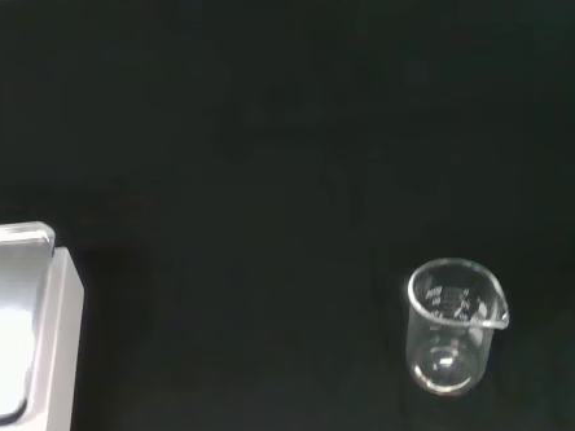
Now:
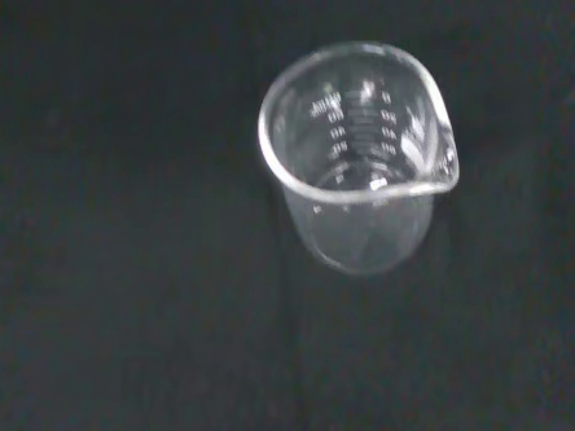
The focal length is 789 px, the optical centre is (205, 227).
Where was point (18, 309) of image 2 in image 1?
[235, 392]
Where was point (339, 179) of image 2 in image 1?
[433, 340]
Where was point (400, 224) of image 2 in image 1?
[474, 354]
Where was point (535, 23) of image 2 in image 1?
[537, 282]
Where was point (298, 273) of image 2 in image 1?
[407, 390]
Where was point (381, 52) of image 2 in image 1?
[469, 265]
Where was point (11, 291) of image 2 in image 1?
[230, 382]
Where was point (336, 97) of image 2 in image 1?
[439, 289]
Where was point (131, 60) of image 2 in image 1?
[304, 270]
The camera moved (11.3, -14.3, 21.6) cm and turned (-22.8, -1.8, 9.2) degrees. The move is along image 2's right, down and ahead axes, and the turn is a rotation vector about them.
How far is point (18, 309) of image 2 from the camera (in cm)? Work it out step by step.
Match in image 1: (235, 392)
Lens distortion: small
With the camera's turn undone = (235, 392) rotated by (22.8, 1.8, -9.2) degrees = (261, 66)
Disparity in x = 261 - 18 = 243 px
Pixels from centre = 261 - 205 = 56 px
Depth = (focal length * move right - pixels from centre * move ahead) / disparity = (789 * 11.3 - 56 * 21.6) / 243 = (8915.7 - 1209.6) / 243 = 7706.1 / 243 = 31.7 cm
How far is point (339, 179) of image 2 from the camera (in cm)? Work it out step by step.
Match in image 1: (433, 340)
Lens distortion: small
With the camera's turn undone = (433, 340) rotated by (22.8, 1.8, -9.2) degrees = (458, -21)
Disparity in y = -21 - 179 = -200 px
Pixels from centre = -21 - 227 = -248 px
Depth = (focal length * move down - pixels from centre * move ahead) / disparity = (789 * (-14.3) - (-248) * 21.6) / (-200) = (-11282.7 - (-5356.8)) / (-200) = -5925.9 / (-200) = 29.6 cm
